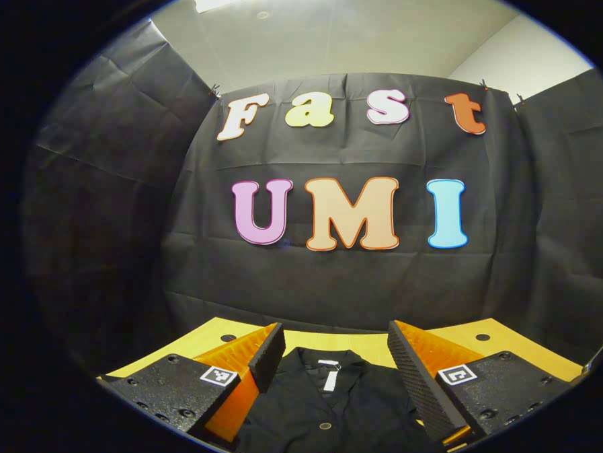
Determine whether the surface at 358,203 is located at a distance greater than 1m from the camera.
nope

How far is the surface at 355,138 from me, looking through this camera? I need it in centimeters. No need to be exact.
about 72cm

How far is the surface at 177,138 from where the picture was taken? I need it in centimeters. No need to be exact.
about 83cm

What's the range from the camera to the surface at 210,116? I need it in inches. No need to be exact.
about 38in

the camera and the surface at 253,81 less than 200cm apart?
yep

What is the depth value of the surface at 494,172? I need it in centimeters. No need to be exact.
about 53cm

